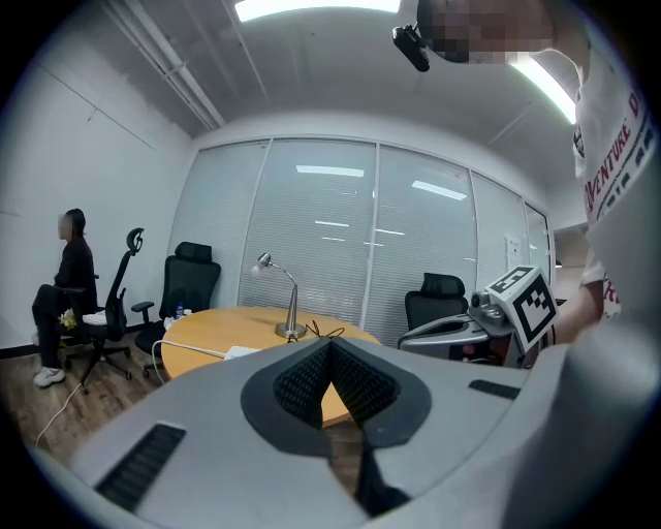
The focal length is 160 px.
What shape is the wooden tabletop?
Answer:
The wooden tabletop is round.
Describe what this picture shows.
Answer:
A fisheye view of a room with a desk lamp on a wooden table, office chairs, a person seated on the left, glass panels with blinds behind, and another person at the right near a device with a black-and-white marker, with the gripper in the foreground.
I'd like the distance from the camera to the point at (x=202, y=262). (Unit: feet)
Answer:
3.9
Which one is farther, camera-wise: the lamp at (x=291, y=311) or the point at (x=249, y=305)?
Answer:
point at (x=249, y=305)
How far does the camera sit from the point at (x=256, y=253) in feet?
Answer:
4.2
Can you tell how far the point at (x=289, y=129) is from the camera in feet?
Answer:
4.5
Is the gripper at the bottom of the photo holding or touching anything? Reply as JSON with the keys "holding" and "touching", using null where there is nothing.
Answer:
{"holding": null, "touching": null}
